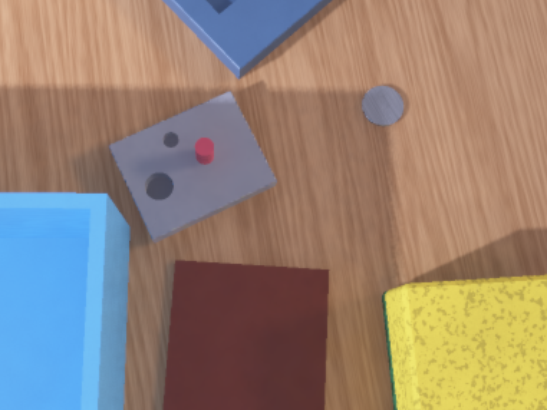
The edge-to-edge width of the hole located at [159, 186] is 1.3 cm.
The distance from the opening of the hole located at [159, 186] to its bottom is 0.9 cm.
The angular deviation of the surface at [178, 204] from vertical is 90 deg.
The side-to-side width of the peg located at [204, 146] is 0.8 cm.
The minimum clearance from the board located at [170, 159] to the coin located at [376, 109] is 5.5 cm.
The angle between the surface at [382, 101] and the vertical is 90 deg.
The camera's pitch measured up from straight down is 12 deg.
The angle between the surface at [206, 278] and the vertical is 90 deg.
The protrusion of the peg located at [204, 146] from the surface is 1.5 cm.
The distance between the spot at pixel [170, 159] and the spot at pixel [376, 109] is 10.3 cm.
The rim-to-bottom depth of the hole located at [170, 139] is 0.5 cm.
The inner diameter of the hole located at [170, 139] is 0.7 cm.
